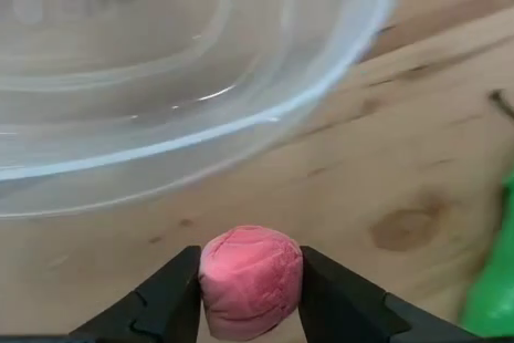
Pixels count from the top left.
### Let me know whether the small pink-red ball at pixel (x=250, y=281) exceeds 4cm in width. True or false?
False.

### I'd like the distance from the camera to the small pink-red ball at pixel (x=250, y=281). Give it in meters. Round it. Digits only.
0.08

